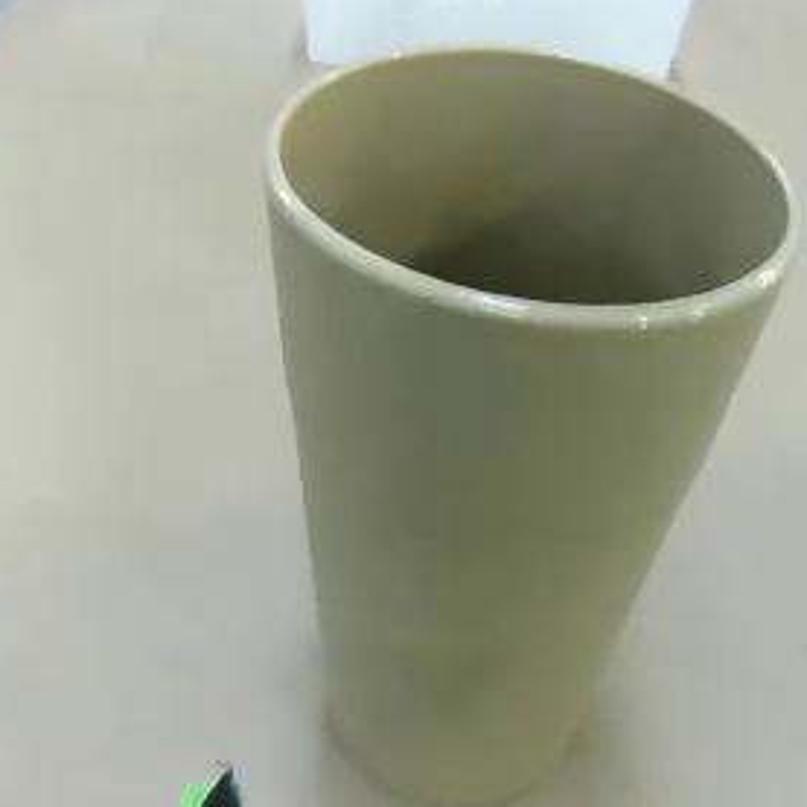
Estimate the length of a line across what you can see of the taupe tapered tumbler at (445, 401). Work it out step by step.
True size ≈ 7.3 cm
Edge pixels: (280, 326), (678, 507)
Size in the image = sqrt((678 - 280)^2 + (507 - 326)^2) = 437 px
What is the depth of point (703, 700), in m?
0.284
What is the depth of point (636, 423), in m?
0.153
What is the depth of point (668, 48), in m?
0.518
